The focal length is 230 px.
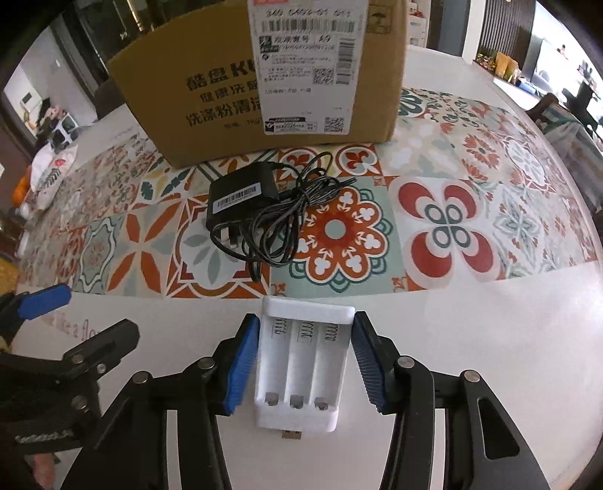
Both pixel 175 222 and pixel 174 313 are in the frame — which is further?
pixel 175 222

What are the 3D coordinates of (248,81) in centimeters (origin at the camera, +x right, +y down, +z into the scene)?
(-4.2, -13.2, 13.2)

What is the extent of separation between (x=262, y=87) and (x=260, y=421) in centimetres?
22.5

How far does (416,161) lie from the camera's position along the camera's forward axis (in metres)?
0.186

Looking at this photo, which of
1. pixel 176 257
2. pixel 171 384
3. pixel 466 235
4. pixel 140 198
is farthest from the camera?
pixel 140 198

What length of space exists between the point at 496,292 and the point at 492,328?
0.095 feet

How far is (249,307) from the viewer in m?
0.152

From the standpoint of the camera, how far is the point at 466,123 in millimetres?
209

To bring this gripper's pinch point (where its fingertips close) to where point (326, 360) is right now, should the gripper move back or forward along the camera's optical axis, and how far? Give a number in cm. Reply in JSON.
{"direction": "back", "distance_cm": 1.9}

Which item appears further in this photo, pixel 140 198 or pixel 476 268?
pixel 140 198

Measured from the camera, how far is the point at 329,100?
151 millimetres

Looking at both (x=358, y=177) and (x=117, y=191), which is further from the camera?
(x=117, y=191)

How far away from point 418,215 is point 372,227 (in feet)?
0.134

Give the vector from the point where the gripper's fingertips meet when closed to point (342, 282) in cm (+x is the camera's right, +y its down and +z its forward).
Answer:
(2.4, -2.1, 2.2)

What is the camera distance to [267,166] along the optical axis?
16.6 cm

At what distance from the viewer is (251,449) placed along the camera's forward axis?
11.4 centimetres

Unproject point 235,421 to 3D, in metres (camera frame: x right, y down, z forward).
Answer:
(-0.047, 0.108, 0.122)

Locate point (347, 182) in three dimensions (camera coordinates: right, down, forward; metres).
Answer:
(0.033, -0.061, 0.174)

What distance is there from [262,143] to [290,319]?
165 millimetres

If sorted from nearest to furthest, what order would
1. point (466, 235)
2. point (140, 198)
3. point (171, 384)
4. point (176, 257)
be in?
point (171, 384)
point (466, 235)
point (176, 257)
point (140, 198)

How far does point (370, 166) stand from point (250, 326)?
16.4 centimetres

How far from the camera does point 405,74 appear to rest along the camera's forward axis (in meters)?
0.268

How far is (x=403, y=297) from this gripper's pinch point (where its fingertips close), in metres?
0.066

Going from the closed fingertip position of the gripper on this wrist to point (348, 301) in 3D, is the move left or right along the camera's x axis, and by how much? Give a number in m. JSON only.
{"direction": "right", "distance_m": 0.027}

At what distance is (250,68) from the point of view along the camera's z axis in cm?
12.1

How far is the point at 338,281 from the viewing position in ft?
0.499

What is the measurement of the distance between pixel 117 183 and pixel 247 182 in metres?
0.251
